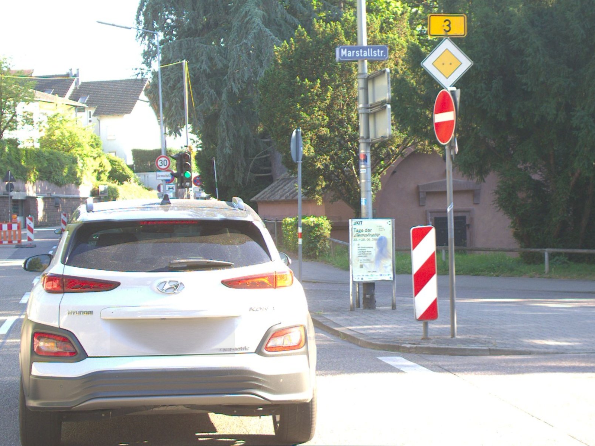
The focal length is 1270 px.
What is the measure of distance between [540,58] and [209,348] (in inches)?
837

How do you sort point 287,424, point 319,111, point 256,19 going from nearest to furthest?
point 287,424 < point 319,111 < point 256,19

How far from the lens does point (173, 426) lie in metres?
7.80

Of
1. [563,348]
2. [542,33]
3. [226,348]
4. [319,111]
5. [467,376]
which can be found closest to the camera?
[226,348]

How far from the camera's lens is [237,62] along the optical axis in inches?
2049

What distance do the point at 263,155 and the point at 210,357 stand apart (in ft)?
166

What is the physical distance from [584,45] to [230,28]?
28890mm

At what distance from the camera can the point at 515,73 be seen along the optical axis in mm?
29713

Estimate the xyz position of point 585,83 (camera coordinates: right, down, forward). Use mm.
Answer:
(6072, -2924, 26892)

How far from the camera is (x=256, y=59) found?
4971 cm

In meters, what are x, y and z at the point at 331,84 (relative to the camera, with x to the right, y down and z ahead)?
(0.92, -3.77, 34.78)

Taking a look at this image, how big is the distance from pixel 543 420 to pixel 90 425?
3.65 m

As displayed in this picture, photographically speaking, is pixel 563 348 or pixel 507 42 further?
pixel 507 42

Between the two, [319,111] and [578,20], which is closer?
[578,20]

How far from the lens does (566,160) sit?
2988 cm

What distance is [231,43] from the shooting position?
5430cm

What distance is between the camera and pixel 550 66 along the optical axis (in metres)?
26.6

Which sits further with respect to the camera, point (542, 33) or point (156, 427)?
point (542, 33)

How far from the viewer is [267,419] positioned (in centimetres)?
710

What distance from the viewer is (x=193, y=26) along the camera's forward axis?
59850 millimetres

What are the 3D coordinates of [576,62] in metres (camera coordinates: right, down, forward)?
(5.93, -3.38, 27.10)

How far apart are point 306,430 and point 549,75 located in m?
20.8

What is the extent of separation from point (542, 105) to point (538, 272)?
360cm
